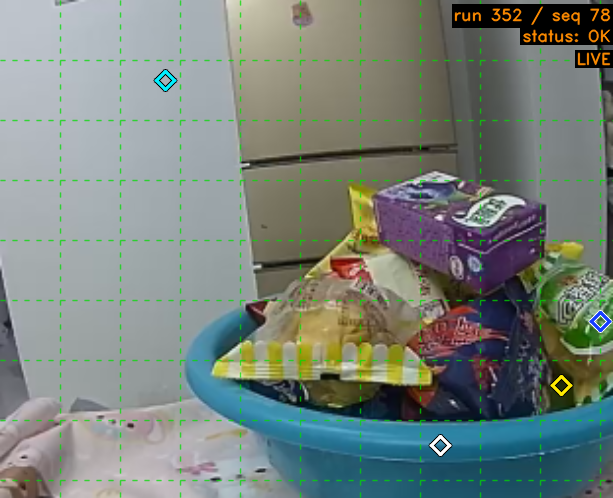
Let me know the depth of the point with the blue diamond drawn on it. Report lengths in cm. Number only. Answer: 29.0
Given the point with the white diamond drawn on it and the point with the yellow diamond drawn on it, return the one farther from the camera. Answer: point with the yellow diamond drawn on it
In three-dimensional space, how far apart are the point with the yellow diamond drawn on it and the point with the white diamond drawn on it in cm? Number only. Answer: 13.5
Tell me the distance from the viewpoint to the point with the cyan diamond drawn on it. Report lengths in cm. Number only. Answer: 172.5
